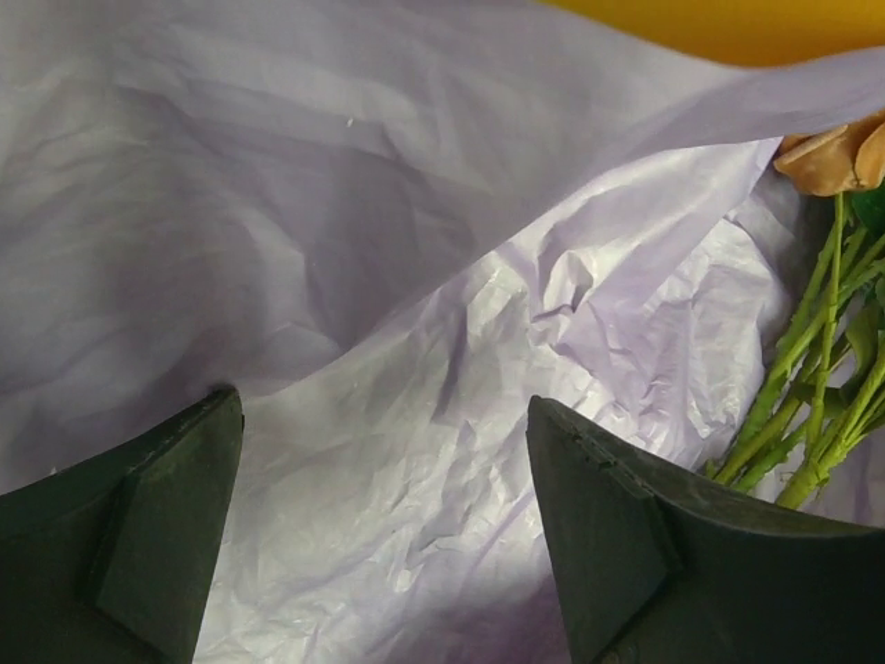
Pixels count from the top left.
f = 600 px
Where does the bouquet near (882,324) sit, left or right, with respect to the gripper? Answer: right
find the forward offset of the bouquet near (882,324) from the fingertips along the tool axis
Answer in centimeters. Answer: 5.7
